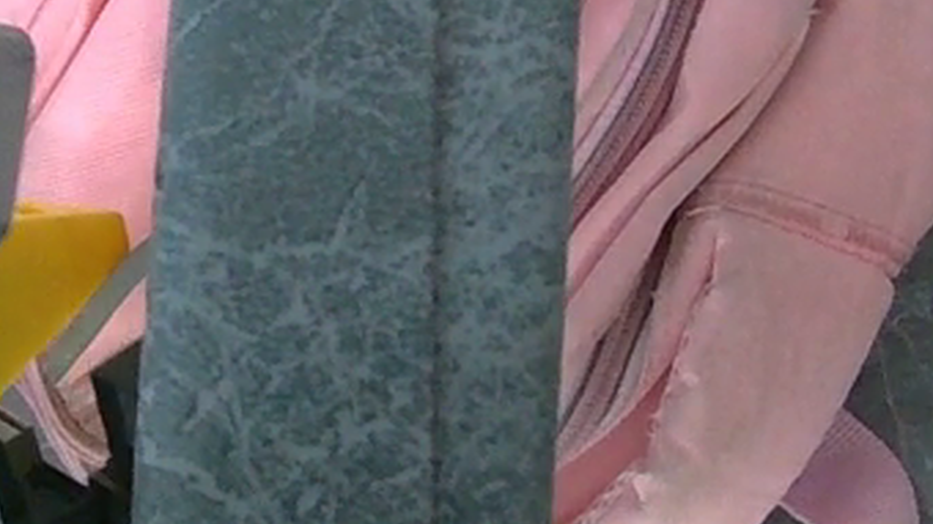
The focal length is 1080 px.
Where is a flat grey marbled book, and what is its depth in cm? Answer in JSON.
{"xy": [349, 100], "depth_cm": 6.3}
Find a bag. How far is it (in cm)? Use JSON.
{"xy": [750, 48], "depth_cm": 21.8}
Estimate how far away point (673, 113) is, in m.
0.219
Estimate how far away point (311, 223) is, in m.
0.062
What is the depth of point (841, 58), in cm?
22.3
